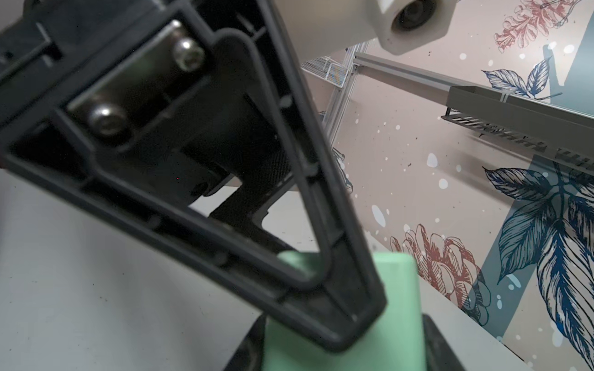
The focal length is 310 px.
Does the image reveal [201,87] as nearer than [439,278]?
Yes

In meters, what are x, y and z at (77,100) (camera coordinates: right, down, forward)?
(-0.045, -0.017, 0.071)

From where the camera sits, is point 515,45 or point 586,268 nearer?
point 586,268

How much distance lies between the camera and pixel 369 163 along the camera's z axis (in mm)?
868

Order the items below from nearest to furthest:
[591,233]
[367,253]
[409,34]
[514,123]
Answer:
[367,253] → [409,34] → [514,123] → [591,233]

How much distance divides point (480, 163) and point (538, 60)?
23.1 cm

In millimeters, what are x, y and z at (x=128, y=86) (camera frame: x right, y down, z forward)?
(-37, -21, 73)

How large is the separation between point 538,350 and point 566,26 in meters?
0.594

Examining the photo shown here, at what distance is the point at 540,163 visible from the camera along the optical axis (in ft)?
1.798

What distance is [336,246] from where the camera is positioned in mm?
68

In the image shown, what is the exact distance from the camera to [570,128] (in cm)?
38.4

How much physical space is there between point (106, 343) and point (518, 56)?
0.810 m

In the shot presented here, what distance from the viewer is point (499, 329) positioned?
23.28 inches

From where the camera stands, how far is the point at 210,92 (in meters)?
0.078

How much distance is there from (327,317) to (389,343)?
2.1 cm

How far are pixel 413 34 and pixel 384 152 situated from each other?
0.736 metres

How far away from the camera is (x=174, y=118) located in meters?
0.078

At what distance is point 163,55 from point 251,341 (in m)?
0.069

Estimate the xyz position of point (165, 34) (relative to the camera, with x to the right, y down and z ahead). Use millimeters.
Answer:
(-28, -31, 69)

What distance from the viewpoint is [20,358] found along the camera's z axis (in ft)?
1.051

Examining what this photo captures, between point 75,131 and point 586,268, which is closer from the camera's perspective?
point 75,131

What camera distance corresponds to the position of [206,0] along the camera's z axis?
2.72 inches

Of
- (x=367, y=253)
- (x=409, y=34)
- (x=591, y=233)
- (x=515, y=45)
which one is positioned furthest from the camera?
(x=515, y=45)
